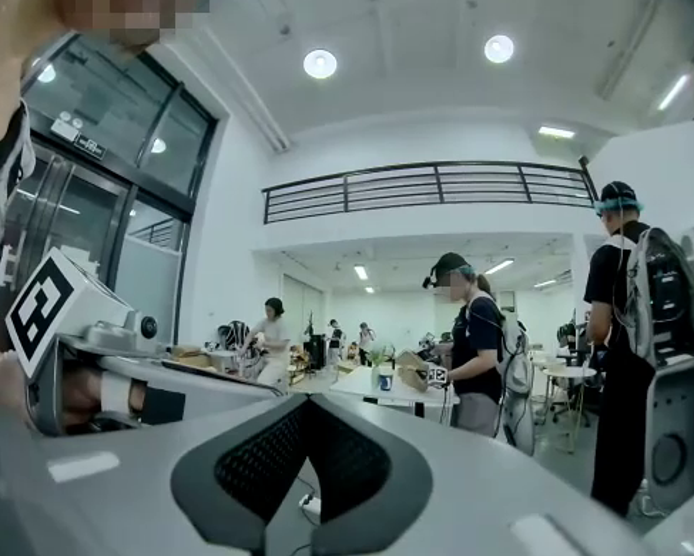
The surface at 234,200 vs the surface at 127,177, which is nearer the lens? Format: JSON
Answer:
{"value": "surface at 127,177"}
The surface at 374,150 vs the surface at 178,318, which is nearer the lens? Format: JSON
Answer:
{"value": "surface at 178,318"}
Tell me the distance from the viewpoint to the surface at 318,137. Measure in feet. Format: JSON
Answer:
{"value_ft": 12.6}
From this vantage point, how far off is the surface at 268,247, in feet? Format: JSON
Answer:
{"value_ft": 11.1}
I want to know how far the surface at 332,144 is from the camera. Measure in feet. Format: JSON
Answer:
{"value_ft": 12.2}
If you measured straight from the surface at 374,150 to the surface at 234,200 with a ruler, what would you get, in feet? Format: JSON
Answer:
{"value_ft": 8.2}
